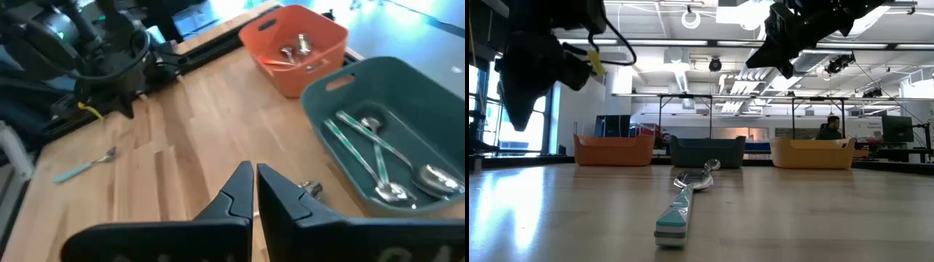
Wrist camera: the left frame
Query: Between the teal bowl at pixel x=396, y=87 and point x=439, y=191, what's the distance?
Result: 15cm
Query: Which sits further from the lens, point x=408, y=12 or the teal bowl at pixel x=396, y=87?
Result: Point x=408, y=12
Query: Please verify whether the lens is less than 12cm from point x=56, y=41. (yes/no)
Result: No
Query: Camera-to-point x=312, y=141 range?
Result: 37cm
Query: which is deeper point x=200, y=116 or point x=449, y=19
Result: Point x=449, y=19
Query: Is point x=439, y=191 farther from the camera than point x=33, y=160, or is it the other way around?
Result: Point x=33, y=160
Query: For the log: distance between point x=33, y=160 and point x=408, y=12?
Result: 246cm
